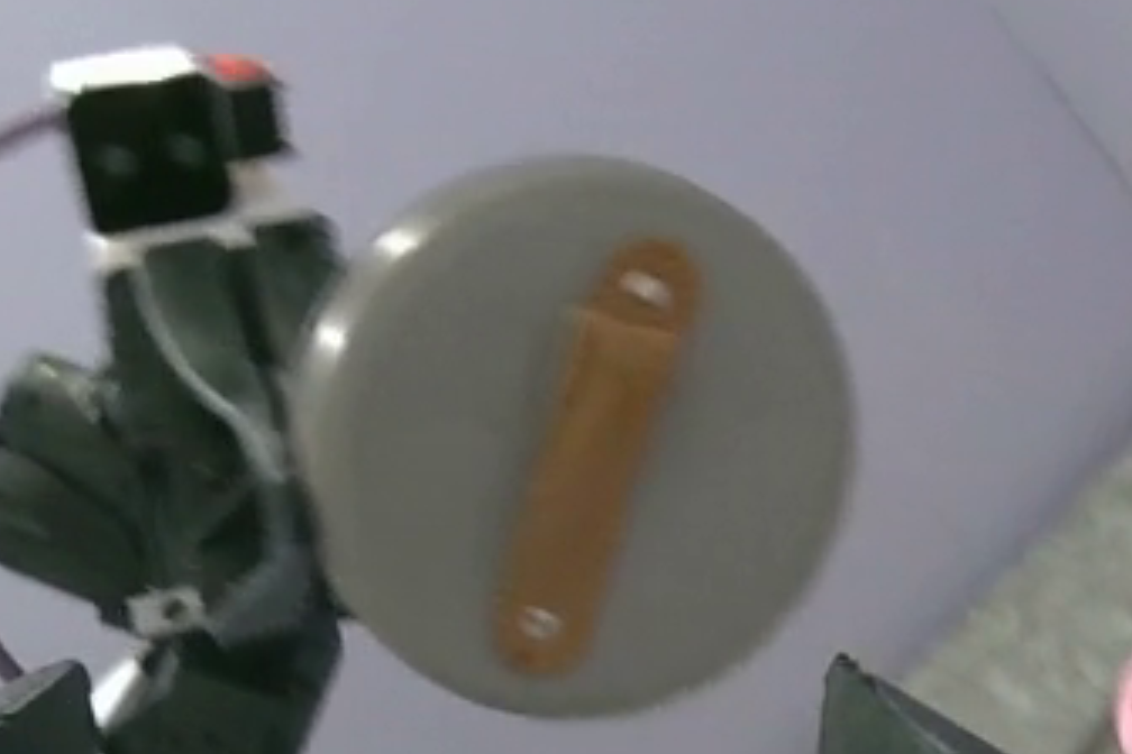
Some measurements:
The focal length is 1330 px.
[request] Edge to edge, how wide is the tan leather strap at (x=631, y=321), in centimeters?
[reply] 1.8 centimeters
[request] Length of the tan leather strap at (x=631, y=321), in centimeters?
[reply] 8.3 centimeters
